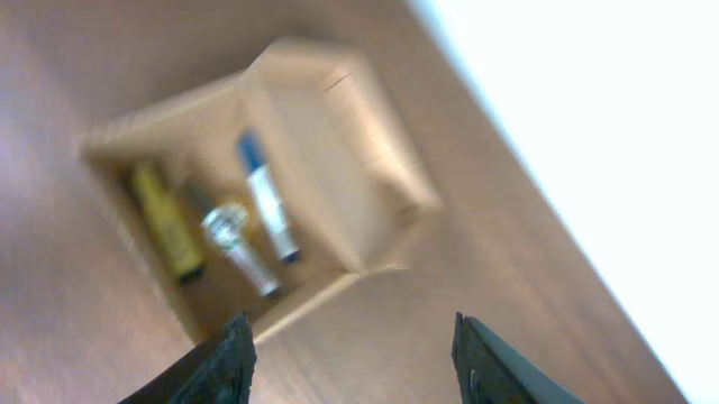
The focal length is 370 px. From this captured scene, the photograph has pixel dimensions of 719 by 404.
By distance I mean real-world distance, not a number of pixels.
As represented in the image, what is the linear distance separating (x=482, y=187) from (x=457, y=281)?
0.406 ft

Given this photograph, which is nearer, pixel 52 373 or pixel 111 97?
pixel 52 373

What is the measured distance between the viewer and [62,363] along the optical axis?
31.0 centimetres

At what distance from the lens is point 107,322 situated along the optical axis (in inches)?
12.75

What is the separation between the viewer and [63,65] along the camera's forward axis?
0.339 m

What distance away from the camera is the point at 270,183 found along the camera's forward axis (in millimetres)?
383

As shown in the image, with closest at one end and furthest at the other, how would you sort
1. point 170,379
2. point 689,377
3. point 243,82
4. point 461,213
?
point 170,379 → point 243,82 → point 461,213 → point 689,377

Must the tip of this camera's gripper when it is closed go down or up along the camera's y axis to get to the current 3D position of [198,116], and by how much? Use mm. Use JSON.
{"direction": "up", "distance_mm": 108}

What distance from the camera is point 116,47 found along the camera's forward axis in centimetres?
35.5

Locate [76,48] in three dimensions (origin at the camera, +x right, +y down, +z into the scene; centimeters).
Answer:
(-26.6, -14.5, 34.4)

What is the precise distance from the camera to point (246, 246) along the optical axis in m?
0.370

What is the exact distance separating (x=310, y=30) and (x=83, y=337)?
1.257 ft

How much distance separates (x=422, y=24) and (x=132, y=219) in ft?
1.344

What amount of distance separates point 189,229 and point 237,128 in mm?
114

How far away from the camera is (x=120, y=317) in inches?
12.89

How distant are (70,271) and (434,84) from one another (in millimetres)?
437

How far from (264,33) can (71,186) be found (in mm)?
247

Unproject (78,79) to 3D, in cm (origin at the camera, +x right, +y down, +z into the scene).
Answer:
(-26.3, -11.5, 34.1)

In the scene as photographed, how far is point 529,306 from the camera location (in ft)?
1.534

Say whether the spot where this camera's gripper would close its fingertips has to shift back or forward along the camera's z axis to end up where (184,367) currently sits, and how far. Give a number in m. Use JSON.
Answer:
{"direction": "back", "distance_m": 0.029}

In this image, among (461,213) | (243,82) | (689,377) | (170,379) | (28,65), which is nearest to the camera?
(170,379)

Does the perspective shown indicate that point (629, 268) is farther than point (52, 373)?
Yes

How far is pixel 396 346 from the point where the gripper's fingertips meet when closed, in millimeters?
338

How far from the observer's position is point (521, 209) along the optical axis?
1.589 ft

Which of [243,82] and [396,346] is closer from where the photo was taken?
[243,82]

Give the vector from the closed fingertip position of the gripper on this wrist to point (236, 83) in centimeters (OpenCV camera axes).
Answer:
(-9.8, -13.1, 20.3)

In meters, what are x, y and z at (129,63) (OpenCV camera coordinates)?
(-0.224, -0.136, 0.357)
